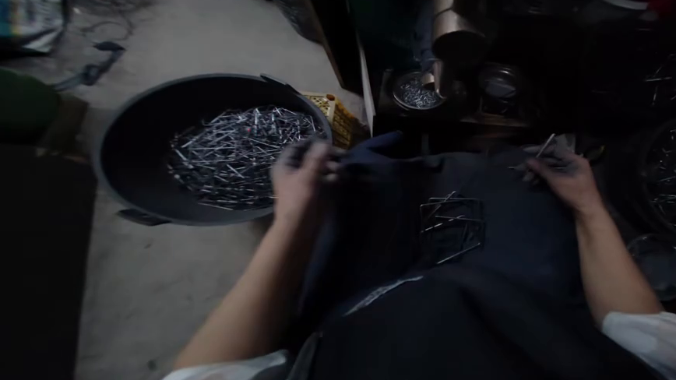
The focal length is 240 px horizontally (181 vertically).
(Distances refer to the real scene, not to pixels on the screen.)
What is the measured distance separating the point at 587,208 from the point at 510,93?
0.577 m

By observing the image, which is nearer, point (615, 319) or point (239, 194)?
point (615, 319)

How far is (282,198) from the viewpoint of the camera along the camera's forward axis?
33.1 cm

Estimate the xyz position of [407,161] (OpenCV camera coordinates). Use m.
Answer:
(0.102, -0.058, 0.388)

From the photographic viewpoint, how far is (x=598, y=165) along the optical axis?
0.433 meters

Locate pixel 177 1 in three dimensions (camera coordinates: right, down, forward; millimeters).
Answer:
(-546, -895, 1059)

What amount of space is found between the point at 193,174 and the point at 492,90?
87.3 cm

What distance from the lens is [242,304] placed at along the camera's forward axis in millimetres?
349

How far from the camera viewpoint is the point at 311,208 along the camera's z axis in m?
0.328

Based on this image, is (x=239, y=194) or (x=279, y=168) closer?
(x=279, y=168)

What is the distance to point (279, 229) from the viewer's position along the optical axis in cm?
33.1

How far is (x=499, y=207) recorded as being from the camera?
35.7 cm

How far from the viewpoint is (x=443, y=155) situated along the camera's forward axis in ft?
1.320

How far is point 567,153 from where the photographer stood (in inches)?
9.33

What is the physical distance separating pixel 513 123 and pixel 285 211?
2.326ft

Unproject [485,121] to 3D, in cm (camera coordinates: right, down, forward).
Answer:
(42.1, -27.3, 62.9)

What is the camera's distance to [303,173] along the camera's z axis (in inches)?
12.77

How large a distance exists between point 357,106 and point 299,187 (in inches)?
30.29

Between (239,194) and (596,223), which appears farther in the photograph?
(239,194)

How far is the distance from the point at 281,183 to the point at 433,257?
286 millimetres

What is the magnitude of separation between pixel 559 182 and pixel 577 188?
0.99 inches
